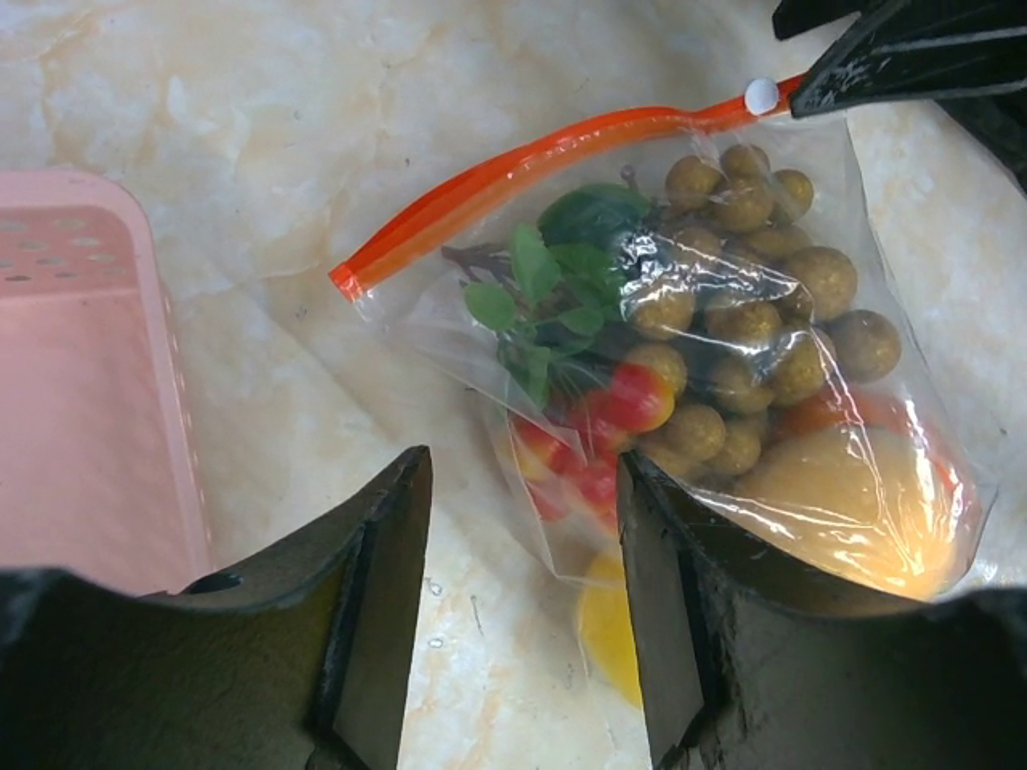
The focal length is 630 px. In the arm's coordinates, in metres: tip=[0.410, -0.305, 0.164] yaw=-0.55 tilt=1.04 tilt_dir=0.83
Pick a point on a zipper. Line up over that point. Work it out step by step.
Zipper: pixel (530, 169)
Where the gripper would land: (435, 469)
Error right in the image ≈ 0.016 m
Error up in the image ≈ 0.099 m
Image right, in the arm's axes = (cos(yaw), sin(yaw)) = (cos(-0.55), sin(-0.55)) = (0.853, -0.523)
Image up, in the arm's axes = (-sin(yaw), cos(yaw)) = (0.523, 0.853)
Move = error right × image right + error up × image up = 0.016 × (0.853, -0.523) + 0.099 × (0.523, 0.853) = (0.065, 0.076) m
Goal = tip + move = (0.410, -0.305) + (0.065, 0.076) = (0.475, -0.229) m
Length of the move = √(0.065² + 0.076²) = 0.100 m
Lined up before moving (within 0.02 m)? 0.100 ≥ 0.02, so no
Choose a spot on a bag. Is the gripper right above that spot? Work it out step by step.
Bag: pixel (690, 387)
Where the gripper would land: (435, 469)
Error right in the image ≈ 0.080 m
Error up in the image ≈ 0.029 m
Image right, in the arm's axes = (cos(yaw), sin(yaw)) = (cos(-0.55), sin(-0.55)) = (0.853, -0.523)
Image up, in the arm's axes = (-sin(yaw), cos(yaw)) = (0.523, 0.853)
Move = error right × image right + error up × image up = 0.080 × (0.853, -0.523) + 0.029 × (0.523, 0.853) = (0.083, -0.017) m
Goal = tip + move = (0.410, -0.305) + (0.083, -0.017) = (0.493, -0.322) m
Length of the move = √(0.083² + (-0.017)²) = 0.085 m
Lined up (within 0.02 m)? 0.085 ≥ 0.02, so no
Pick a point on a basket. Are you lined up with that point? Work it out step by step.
Basket: pixel (81, 403)
Where the gripper would land: (435, 469)
Error right in the image ≈ -0.141 m
Error up in the image ≈ 0.026 m
Image right, in the arm's axes = (cos(yaw), sin(yaw)) = (cos(-0.55), sin(-0.55)) = (0.853, -0.523)
Image up, in the arm's axes = (-sin(yaw), cos(yaw)) = (0.523, 0.853)
Move = error right × image right + error up × image up = -0.141 × (0.853, -0.523) + 0.026 × (0.523, 0.853) = (-0.107, 0.096) m
Goal = tip + move = (0.410, -0.305) + (-0.107, 0.096) = (0.303, -0.209) m
Length of the move = √((-0.107)² + 0.096²) = 0.144 m
Lined up (within 0.02 m)? 0.144 ≥ 0.02, so no
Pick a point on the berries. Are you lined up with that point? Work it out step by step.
Berries: pixel (746, 321)
Where the gripper would land: (435, 469)
Error right in the image ≈ 0.098 m
Error up in the image ≈ 0.053 m
Image right, in the arm's axes = (cos(yaw), sin(yaw)) = (cos(-0.55), sin(-0.55)) = (0.853, -0.523)
Image up, in the arm's axes = (-sin(yaw), cos(yaw)) = (0.523, 0.853)
Move = error right × image right + error up × image up = 0.098 × (0.853, -0.523) + 0.053 × (0.523, 0.853) = (0.111, -0.006) m
Goal = tip + move = (0.410, -0.305) + (0.111, -0.006) = (0.521, -0.311) m
Length of the move = √(0.111² + (-0.006)²) = 0.111 m
Lined up (within 0.02 m)? 0.111 ≥ 0.02, so no
